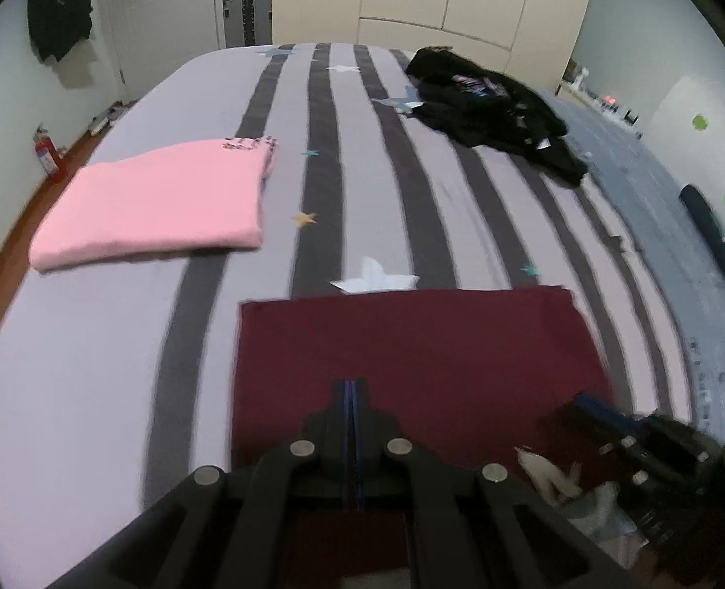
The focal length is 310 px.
Input: Pick the farther one: the folded pink garment at pixel column 157, row 199 or the folded maroon garment at pixel column 406, row 358.
1. the folded pink garment 2. the folded maroon garment
Output: 1.
Input: Estimate the distance between the camera and the striped bed at pixel column 107, row 378.
1. 4 inches 2. 7 inches 3. 3 inches
Output: 2.
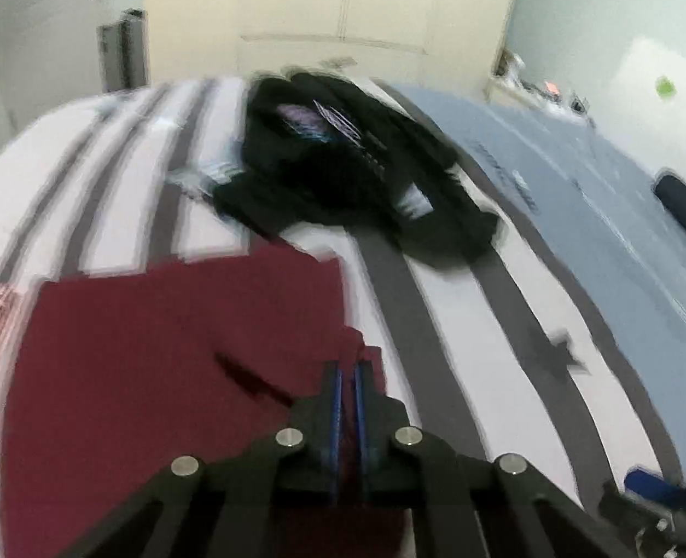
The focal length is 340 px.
Input: Pick the farther one: the spot at pixel column 556, row 44 or the striped bed cover at pixel column 465, row 360.
1. the spot at pixel column 556, row 44 2. the striped bed cover at pixel column 465, row 360
Output: 1.
Input: Estimate the distance between the camera and the spot at pixel column 239, row 213.
1. 12 inches 2. 8 inches
Output: 1.
